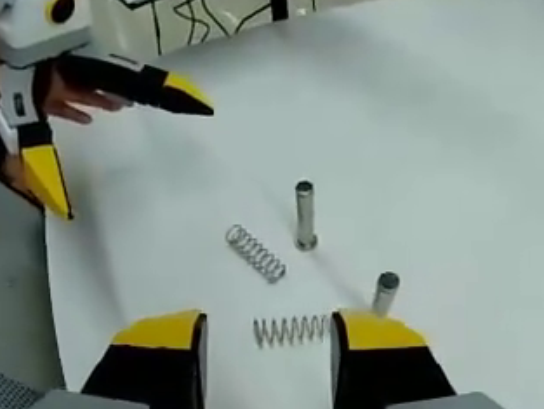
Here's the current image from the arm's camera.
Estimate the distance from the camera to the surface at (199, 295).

24.8 cm

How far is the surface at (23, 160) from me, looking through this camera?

19.6 cm

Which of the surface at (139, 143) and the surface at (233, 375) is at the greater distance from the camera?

The surface at (139, 143)

